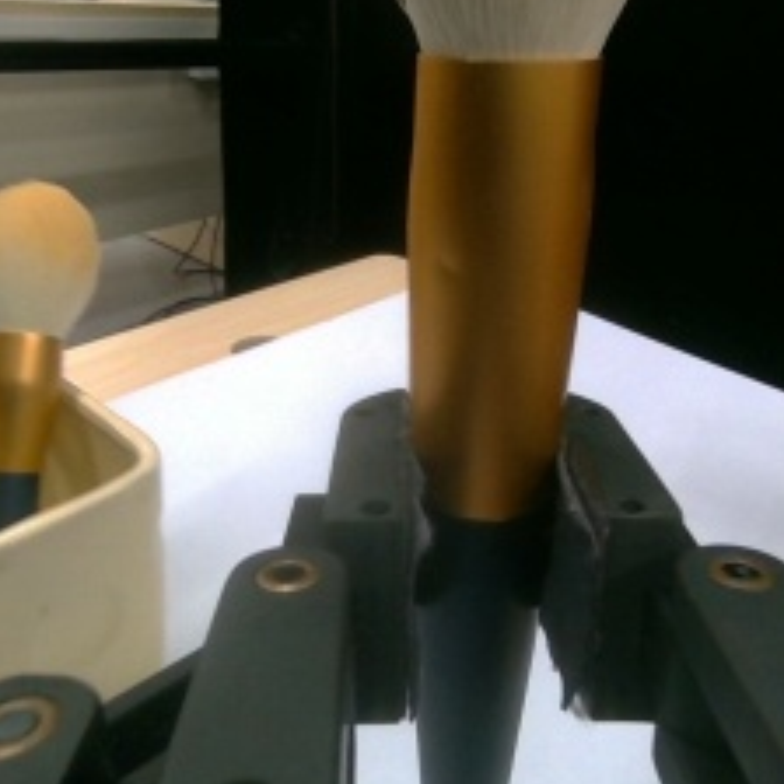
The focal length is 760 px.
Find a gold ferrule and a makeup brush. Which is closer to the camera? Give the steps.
Gold ferrule: at (505, 113), depth ≈ 7.1 cm
Makeup brush: at (29, 239), depth ≈ 23.4 cm
Depths: 7.1 < 23.4
Closer to the camera: gold ferrule
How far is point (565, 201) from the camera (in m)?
0.076
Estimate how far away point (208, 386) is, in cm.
48.0
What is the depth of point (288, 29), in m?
1.369
